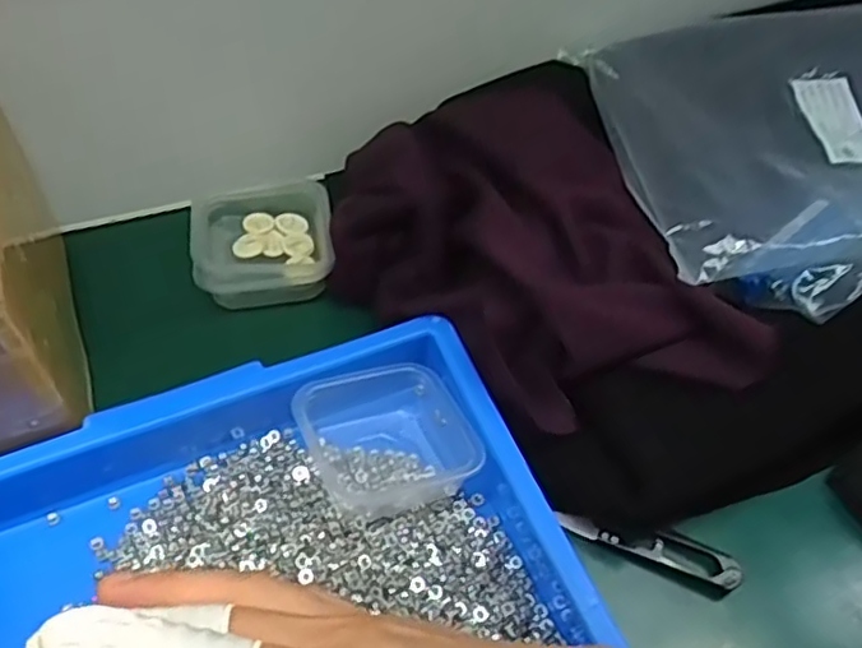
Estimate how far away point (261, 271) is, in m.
0.48
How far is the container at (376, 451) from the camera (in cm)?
40.5
